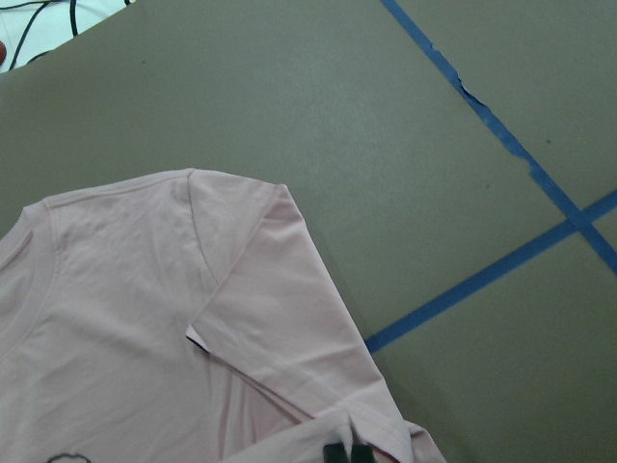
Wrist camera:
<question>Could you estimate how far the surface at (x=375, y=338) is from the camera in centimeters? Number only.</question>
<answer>29.4</answer>
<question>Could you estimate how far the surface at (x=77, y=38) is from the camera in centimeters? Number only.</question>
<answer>44.7</answer>
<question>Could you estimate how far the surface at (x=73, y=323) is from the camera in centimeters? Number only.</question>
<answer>33.7</answer>
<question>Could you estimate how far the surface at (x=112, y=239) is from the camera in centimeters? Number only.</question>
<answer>35.6</answer>
